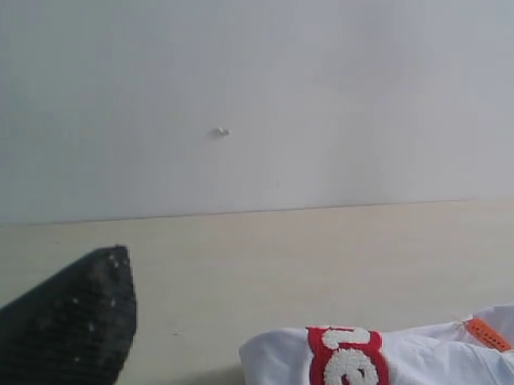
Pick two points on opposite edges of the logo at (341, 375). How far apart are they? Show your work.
Real span ≈ 6.6 cm
Edge pixels: (310, 375), (387, 375)
Apparent span = 387 - 310 = 77 px
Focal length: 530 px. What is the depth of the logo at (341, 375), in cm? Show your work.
Distance from the camera = focal length × real span / apparent span = 530 × 6.6 / 77 = 45.4 cm
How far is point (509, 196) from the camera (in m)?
0.910
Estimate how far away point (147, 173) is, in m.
0.675
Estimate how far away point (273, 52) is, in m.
0.661
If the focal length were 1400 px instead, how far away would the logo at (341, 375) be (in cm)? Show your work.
Distance from the camera = focal length × real span / apparent span = 1400 × 6.6 / 77 = 120.0 cm
